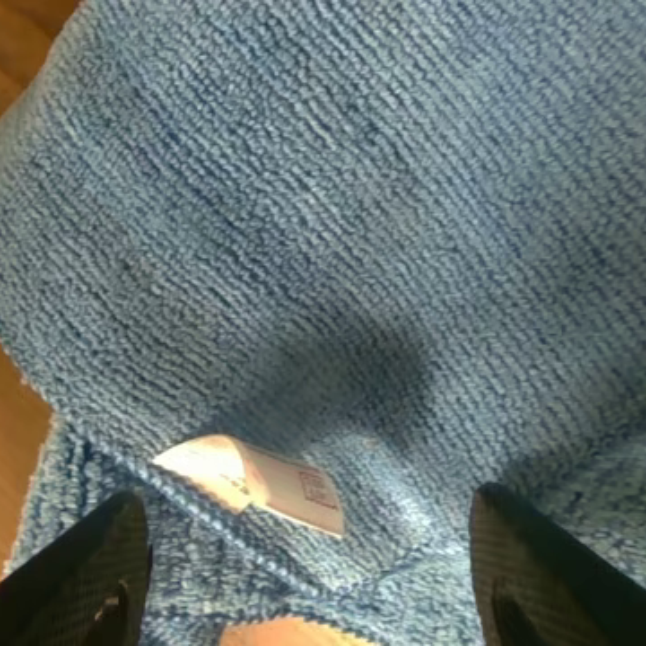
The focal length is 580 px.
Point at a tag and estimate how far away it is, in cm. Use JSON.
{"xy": [241, 474], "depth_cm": 10.4}
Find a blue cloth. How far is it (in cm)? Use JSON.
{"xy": [444, 243], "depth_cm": 10.1}
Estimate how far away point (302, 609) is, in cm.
13.2
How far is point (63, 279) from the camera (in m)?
0.109
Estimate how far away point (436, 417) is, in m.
0.107
